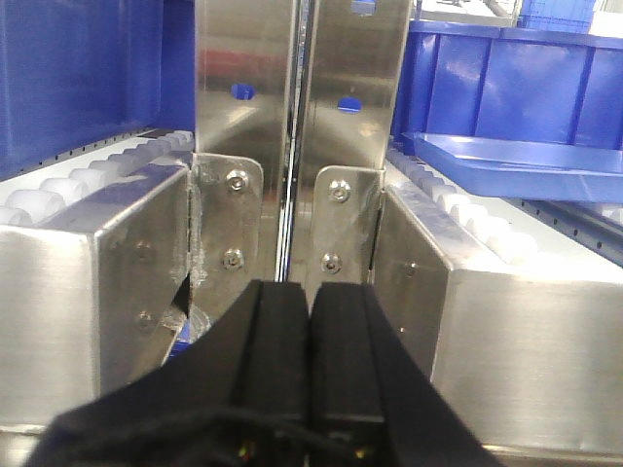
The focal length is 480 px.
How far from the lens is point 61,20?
1.189ft

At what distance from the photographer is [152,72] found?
1.925ft

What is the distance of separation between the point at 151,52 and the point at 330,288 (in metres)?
0.536

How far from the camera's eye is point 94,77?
1.415 feet

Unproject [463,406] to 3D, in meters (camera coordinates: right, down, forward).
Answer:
(0.055, 0.066, 0.164)

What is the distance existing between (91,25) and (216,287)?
26.9cm

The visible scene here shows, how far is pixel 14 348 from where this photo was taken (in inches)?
6.05

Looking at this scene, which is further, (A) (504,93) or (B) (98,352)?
(A) (504,93)

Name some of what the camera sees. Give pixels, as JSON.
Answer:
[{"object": "tray", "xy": [515, 163]}]

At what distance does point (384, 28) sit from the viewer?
0.812 ft

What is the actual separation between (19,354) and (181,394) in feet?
0.370

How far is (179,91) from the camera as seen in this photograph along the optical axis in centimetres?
63.6

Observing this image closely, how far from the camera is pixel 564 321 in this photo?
15.9 centimetres

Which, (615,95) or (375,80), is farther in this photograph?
(615,95)

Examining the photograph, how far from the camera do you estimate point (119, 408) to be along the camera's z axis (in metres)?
0.064

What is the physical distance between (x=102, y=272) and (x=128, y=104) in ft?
1.337

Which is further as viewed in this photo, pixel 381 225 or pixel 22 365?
pixel 381 225

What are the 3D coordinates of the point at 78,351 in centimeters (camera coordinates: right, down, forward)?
(-7.1, 4.5, 15.5)
